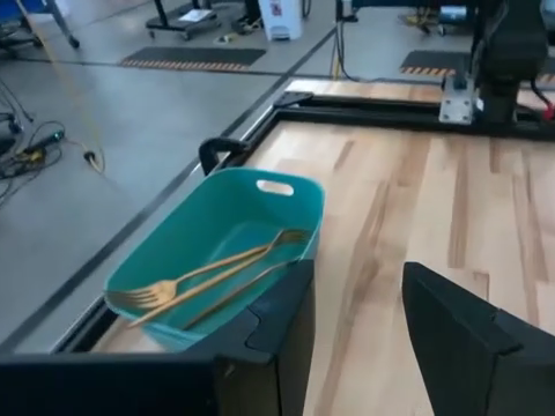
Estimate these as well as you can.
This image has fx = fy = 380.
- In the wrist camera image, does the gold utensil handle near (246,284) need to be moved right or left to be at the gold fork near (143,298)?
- left
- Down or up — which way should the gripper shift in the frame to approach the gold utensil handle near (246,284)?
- down
